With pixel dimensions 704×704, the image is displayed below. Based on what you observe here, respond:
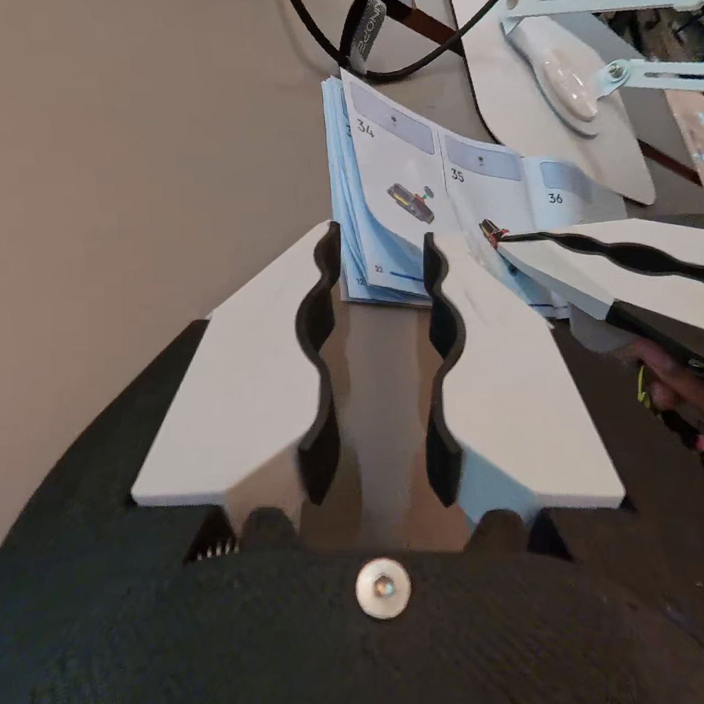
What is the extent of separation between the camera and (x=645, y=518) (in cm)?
6.2

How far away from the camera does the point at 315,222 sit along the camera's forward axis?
17.0 cm

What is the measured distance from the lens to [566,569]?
55 millimetres

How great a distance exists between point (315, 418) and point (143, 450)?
0.086 feet

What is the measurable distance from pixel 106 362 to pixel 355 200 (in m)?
0.102

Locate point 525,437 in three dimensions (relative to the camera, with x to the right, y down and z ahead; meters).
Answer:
(0.028, 0.013, 0.073)

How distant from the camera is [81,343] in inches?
4.92

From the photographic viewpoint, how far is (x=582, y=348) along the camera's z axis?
0.283 ft

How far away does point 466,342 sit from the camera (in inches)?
3.54

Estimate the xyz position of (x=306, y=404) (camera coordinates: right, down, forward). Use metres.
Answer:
(-0.007, 0.008, 0.080)

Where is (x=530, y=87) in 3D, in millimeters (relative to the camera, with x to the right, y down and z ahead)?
(127, -189, 285)

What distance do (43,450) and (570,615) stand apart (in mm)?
116

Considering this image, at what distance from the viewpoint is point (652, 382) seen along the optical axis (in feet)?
0.764

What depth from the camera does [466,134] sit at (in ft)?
0.774

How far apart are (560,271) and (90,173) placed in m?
0.182

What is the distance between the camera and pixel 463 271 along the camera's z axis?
10.9cm

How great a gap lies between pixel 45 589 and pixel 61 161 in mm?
116
